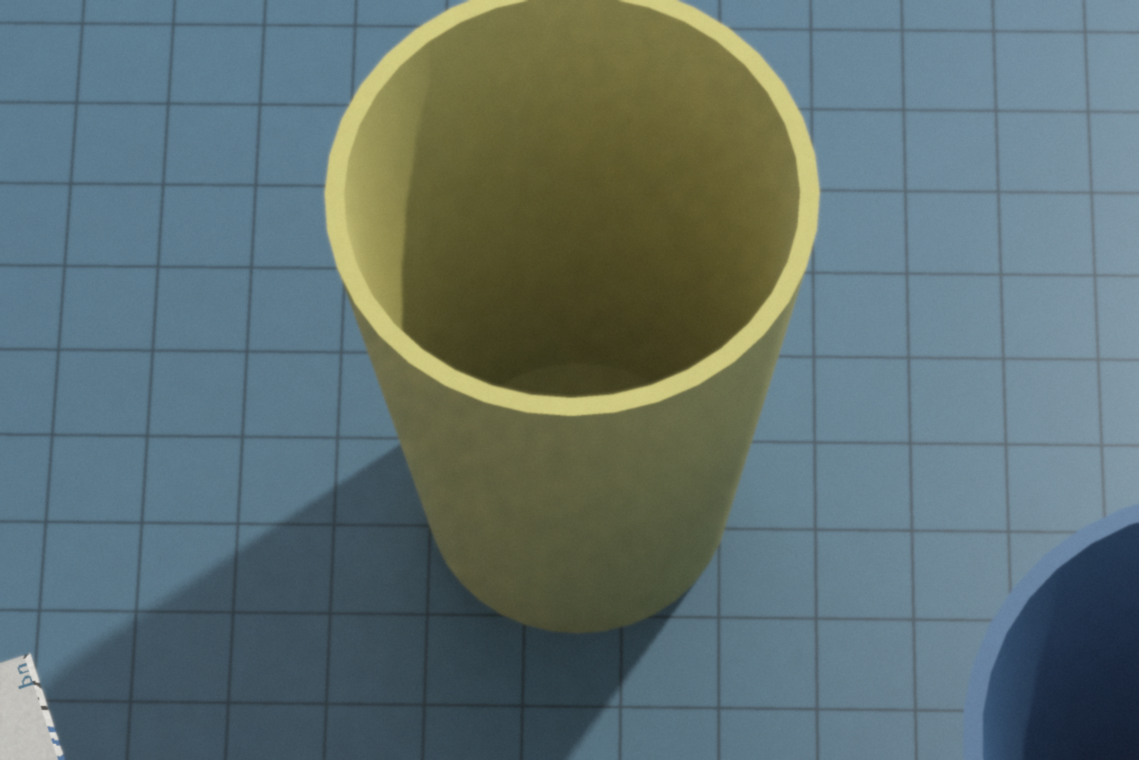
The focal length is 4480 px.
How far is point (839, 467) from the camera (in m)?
0.802
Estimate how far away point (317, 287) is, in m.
0.819
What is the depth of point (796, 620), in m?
0.789
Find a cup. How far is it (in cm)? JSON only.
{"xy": [573, 278], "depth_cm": 78.3}
